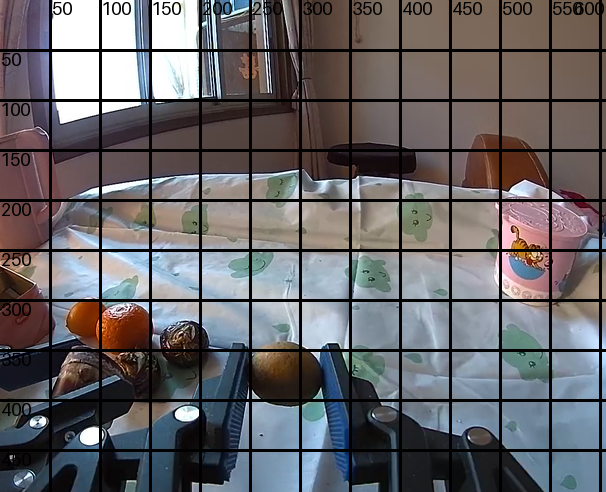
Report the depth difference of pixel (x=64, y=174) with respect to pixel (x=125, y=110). -0.220 meters
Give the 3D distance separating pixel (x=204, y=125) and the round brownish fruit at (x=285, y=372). 1.784 meters
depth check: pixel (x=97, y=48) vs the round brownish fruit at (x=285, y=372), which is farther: pixel (x=97, y=48)
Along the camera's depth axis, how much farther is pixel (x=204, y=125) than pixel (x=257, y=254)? 1.281 meters
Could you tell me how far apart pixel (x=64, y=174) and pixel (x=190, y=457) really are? 1.394 meters
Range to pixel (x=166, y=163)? 1.481 meters
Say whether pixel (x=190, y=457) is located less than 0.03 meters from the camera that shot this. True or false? false
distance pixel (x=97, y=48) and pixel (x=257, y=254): 1.468 meters
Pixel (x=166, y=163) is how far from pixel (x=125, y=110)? 0.361 meters
